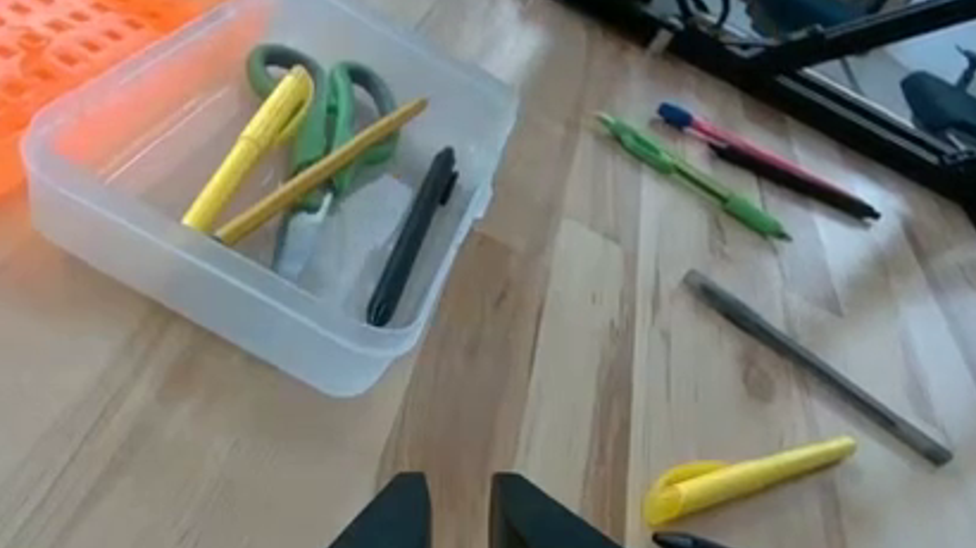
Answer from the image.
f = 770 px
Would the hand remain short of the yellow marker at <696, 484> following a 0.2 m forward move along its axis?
No

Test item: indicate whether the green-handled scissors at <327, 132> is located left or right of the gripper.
left

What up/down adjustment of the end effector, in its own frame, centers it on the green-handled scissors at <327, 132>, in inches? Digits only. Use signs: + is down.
-1.7

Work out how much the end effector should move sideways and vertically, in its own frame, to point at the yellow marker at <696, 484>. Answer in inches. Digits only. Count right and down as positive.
[3.8, 2.9]

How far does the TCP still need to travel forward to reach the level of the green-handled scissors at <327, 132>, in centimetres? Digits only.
25.7

